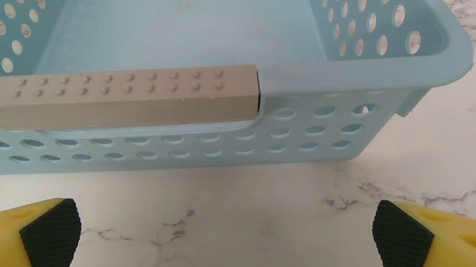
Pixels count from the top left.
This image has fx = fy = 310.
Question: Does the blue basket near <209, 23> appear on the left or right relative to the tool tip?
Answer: Left

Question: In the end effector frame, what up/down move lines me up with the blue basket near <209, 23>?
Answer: Up: 22mm

